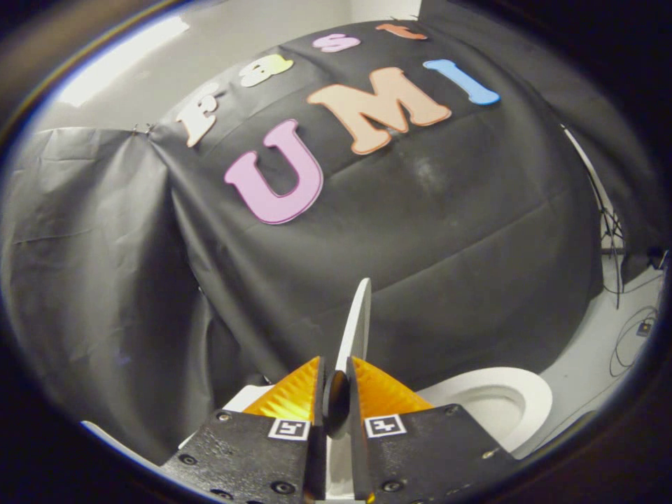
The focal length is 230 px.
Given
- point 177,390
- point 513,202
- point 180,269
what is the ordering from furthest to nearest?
point 180,269 > point 513,202 > point 177,390

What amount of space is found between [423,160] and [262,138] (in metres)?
0.498

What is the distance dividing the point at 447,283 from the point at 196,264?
2.425ft

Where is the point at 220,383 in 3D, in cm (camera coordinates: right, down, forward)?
(-30.2, 38.8, 42.9)

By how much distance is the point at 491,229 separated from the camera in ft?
1.476

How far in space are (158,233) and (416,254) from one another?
2.612 ft

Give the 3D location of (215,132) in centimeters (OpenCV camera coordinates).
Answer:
(-48.2, -54.8, 67.6)

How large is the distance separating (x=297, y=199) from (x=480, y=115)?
0.620m

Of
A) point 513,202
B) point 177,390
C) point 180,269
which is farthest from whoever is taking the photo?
point 180,269

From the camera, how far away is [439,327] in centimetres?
48.4

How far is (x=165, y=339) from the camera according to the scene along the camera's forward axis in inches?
15.99

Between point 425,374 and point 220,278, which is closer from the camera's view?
point 425,374

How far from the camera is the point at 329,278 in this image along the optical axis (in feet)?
1.780

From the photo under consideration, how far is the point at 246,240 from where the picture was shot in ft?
2.102

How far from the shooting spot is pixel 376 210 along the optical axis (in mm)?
519

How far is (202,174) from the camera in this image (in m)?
0.709

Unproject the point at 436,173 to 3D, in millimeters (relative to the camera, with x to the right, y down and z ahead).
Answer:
(242, -220, 477)

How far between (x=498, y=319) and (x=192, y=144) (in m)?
1.319

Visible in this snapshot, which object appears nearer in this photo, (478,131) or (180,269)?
(478,131)

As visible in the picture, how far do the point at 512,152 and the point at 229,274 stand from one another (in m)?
0.934

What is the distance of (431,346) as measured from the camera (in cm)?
48.9

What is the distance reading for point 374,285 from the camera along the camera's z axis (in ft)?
1.692
